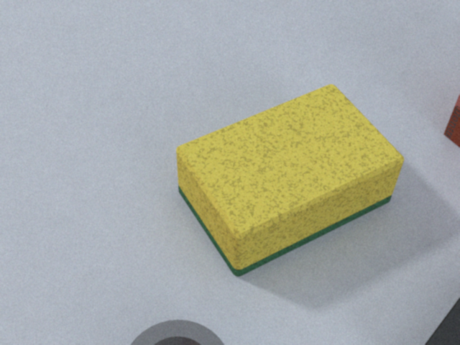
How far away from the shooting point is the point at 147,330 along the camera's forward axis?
0.31 m

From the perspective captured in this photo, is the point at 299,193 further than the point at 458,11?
No

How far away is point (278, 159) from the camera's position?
1.138 ft

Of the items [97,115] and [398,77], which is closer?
[97,115]

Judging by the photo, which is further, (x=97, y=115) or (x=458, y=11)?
(x=458, y=11)

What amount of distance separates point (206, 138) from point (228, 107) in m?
0.07

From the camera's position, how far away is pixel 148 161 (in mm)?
394

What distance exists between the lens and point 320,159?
347mm

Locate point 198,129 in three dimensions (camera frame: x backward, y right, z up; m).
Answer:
(-0.411, -0.019, 0.027)

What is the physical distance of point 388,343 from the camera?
12.79 inches

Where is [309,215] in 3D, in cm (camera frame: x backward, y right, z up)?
(-33.7, 4.0, -2.1)

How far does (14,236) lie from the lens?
1.177 feet

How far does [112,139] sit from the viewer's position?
404mm

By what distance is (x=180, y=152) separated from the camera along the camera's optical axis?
0.35 metres

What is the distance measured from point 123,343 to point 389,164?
0.16 m

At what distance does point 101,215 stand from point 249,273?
88 millimetres

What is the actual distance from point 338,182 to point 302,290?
58 millimetres
